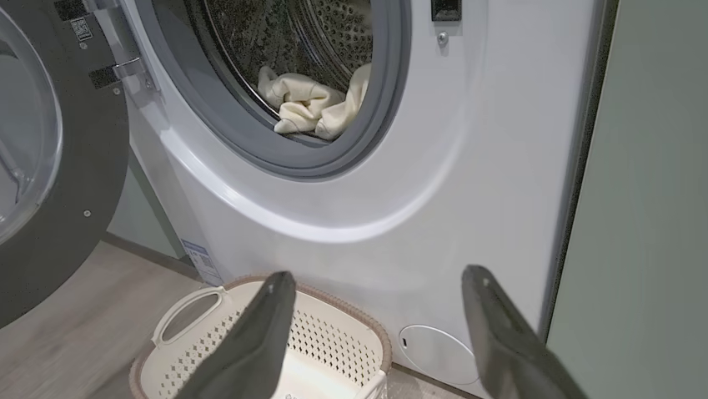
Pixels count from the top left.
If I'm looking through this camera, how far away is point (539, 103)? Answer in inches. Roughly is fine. 11
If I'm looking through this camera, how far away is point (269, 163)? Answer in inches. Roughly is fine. 19
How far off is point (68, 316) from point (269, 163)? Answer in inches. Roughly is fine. 25
